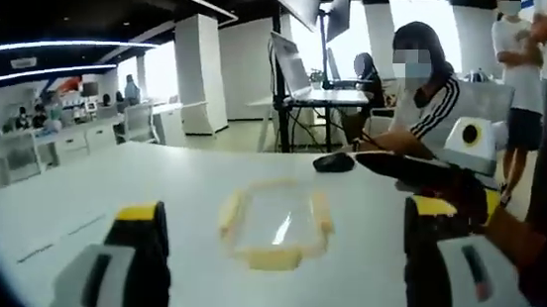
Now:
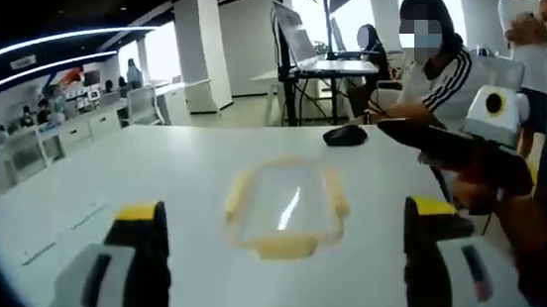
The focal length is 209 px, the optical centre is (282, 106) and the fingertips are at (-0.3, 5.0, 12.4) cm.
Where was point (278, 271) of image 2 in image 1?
[267, 280]
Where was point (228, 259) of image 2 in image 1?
[222, 269]
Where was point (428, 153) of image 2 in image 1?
[406, 181]
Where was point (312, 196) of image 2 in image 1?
[301, 215]
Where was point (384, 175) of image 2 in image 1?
[369, 199]
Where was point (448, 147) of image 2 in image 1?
[425, 175]
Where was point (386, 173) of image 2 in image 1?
[370, 197]
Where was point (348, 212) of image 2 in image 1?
[332, 230]
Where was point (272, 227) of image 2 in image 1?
[263, 241]
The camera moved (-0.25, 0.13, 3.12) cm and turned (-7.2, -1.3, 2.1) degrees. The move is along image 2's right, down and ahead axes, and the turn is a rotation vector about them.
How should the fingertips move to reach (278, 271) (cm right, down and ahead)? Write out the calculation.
Match in image 1: (267, 280)
Lens distortion: too large to triangulate
Depth ≈ 16.5 cm
Right of the camera ≈ -0.4 cm
Down from the camera ≈ 17.0 cm
From the fingertips = (right, down, depth) − fingertips = (-0.4, 17.0, 16.5) − (-0.3, 5.0, 12.4) = (-0.1, 12.0, 4.1) cm
Would the fingertips close on that exact spot? no
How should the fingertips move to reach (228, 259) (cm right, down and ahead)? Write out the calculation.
Match in image 1: (222, 269)
Lens distortion: too large to triangulate
Depth ≈ 18.4 cm
Right of the camera ≈ -6.2 cm
Down from the camera ≈ 17.5 cm
From the fingertips = (right, down, depth) − fingertips = (-6.2, 17.5, 18.4) − (-0.3, 5.0, 12.4) = (-5.9, 12.5, 6.0) cm
Would the fingertips close on that exact spot? no
